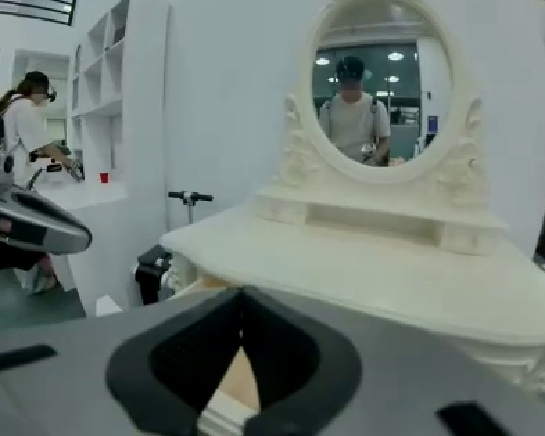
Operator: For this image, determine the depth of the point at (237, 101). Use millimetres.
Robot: 772 millimetres.
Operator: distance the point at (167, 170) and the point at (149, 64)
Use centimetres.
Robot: 60.0 centimetres.
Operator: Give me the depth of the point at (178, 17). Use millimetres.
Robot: 748 millimetres.
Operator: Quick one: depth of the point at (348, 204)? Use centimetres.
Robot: 58.4 centimetres.
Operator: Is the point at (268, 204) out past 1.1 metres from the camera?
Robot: No.
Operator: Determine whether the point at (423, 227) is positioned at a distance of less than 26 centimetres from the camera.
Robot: No.
